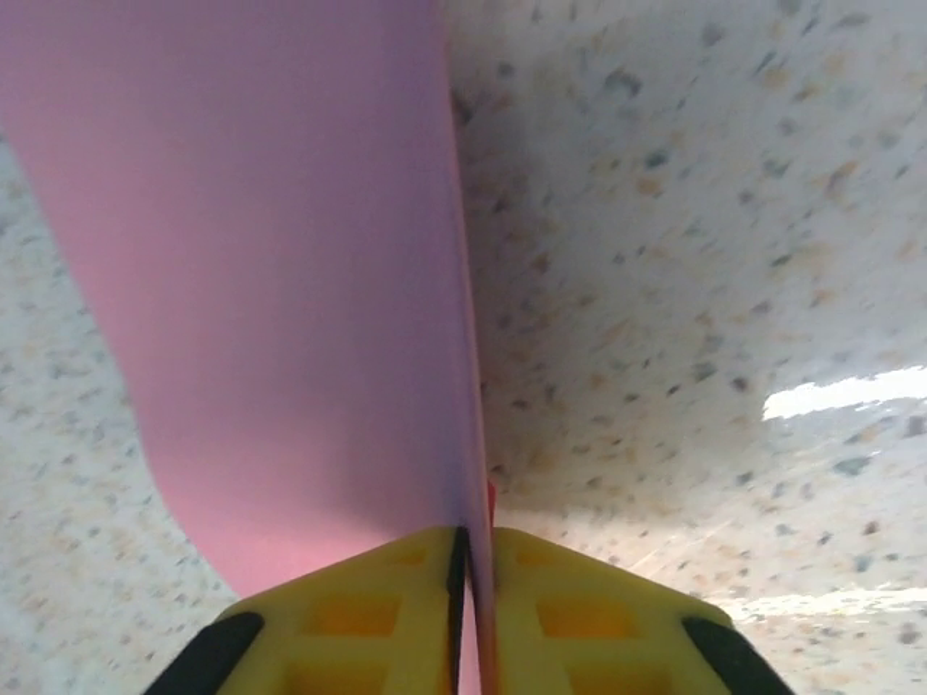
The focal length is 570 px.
In this wrist-cam shot, is the pink paper at column 239, row 159 on the left or the right side of the fingers? Answer in a sentence.
To line up with the pink paper at column 239, row 159, the gripper must shift left.
From the wrist camera's point of view, how high or low is the pink paper at column 239, row 159 relative to the gripper's aim? Round it. Answer in a sentence.
In the wrist camera image, the vertical offset of the pink paper at column 239, row 159 from the gripper's pointing line is 6 centimeters up.
